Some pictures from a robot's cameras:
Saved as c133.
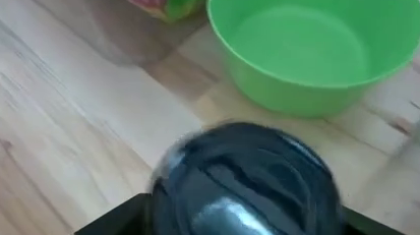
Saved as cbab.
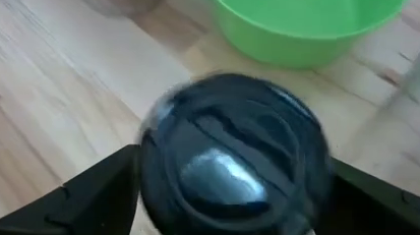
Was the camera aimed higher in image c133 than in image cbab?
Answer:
yes
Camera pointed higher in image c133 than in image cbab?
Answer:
yes
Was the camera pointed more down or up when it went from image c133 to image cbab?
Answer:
down
